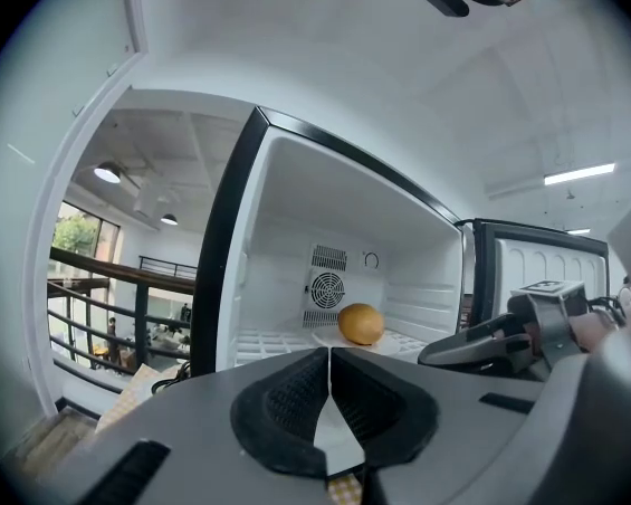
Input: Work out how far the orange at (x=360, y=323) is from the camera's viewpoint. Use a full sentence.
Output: Seen from the camera, the orange at (x=360, y=323) lies at a depth of 24.2 centimeters.
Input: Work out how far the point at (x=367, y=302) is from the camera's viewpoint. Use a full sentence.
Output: Seen from the camera, the point at (x=367, y=302) lies at a depth of 41.6 centimeters.
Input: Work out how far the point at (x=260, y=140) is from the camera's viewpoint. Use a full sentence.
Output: Seen from the camera, the point at (x=260, y=140) lies at a depth of 13.9 centimeters.
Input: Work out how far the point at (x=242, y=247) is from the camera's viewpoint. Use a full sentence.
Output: Seen from the camera, the point at (x=242, y=247) lies at a depth of 13.2 centimeters.
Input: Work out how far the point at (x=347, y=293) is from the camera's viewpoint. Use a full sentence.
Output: Seen from the camera, the point at (x=347, y=293) lies at a depth of 39.4 centimeters.
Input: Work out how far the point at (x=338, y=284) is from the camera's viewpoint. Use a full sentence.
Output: Seen from the camera, the point at (x=338, y=284) lies at a depth of 38.7 centimeters.
